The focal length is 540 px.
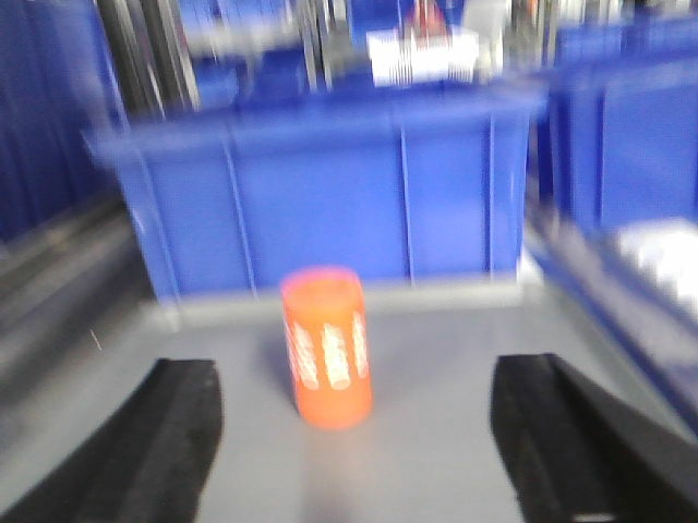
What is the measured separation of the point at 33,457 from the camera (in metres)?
0.30

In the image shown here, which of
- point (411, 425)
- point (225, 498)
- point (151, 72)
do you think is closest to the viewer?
point (225, 498)

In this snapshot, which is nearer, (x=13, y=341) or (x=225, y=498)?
(x=225, y=498)

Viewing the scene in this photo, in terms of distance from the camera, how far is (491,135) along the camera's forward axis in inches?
16.00

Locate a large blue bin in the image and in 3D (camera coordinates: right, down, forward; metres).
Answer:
(328, 197), at (-0.016, -0.038, 0.439)

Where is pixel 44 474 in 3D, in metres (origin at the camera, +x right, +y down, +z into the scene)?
(-0.171, 0.130, 0.304)

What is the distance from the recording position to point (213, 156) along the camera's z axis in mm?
424

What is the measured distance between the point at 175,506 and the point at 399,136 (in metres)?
0.34

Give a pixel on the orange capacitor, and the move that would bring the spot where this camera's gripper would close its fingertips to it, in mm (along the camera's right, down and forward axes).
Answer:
(326,348), offset (-12, 26, 171)

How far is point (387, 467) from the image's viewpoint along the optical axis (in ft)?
0.92

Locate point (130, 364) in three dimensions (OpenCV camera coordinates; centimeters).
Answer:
(-16.3, 9.0, 40.6)

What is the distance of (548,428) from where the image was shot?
0.362ft

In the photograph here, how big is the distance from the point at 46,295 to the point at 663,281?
551 millimetres

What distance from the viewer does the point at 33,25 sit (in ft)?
2.50

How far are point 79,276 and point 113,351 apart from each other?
0.586 feet

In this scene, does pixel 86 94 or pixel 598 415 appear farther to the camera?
pixel 86 94

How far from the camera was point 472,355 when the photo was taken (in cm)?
37.1

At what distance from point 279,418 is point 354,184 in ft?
0.63

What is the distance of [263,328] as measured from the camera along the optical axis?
43.3cm
